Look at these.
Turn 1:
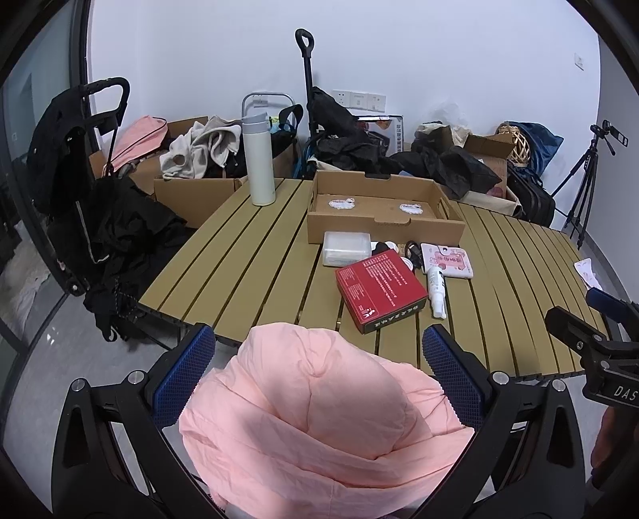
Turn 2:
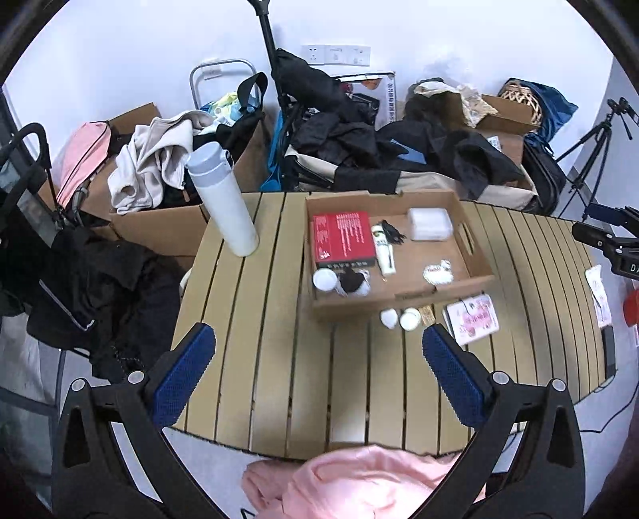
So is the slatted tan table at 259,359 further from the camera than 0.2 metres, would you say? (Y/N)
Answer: Y.
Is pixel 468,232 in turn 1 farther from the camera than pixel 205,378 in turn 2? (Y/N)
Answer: Y.
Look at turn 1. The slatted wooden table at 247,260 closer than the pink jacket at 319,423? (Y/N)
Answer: N.
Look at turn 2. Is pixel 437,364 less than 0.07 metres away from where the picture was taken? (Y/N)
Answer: N.
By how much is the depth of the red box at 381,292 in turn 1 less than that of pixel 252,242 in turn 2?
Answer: 0.124 metres.
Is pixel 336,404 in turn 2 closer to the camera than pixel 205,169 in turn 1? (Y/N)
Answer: Y.
